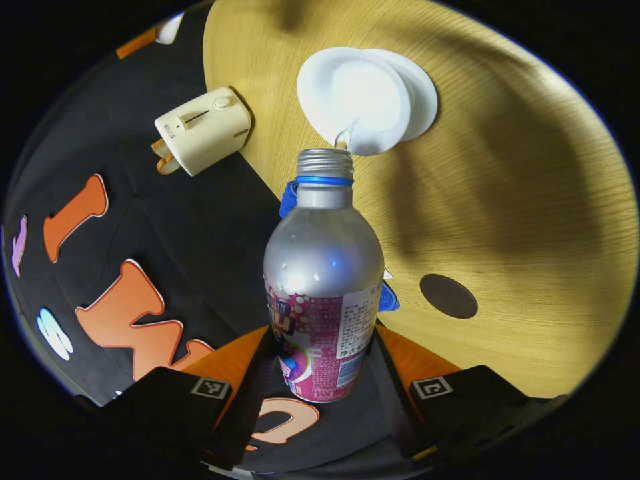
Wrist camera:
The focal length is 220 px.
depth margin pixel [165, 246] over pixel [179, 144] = 14 centimeters
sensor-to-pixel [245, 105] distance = 31 centimeters
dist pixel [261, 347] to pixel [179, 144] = 36 centimeters
